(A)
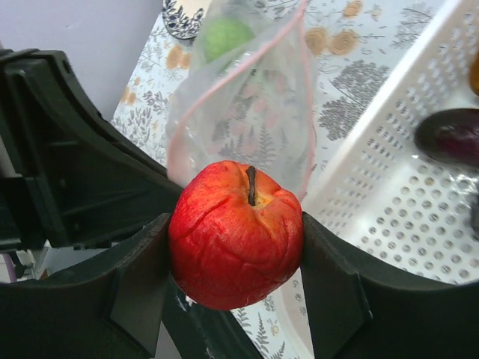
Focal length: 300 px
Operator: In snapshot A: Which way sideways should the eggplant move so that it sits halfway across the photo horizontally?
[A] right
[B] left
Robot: B
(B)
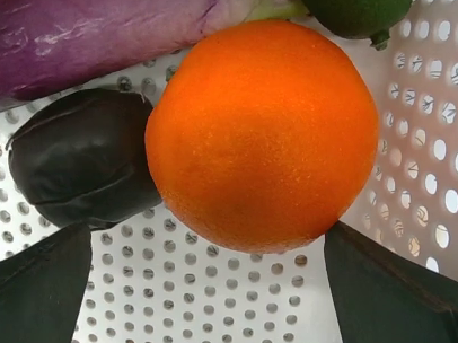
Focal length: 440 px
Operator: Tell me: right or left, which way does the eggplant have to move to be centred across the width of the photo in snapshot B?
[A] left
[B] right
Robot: B
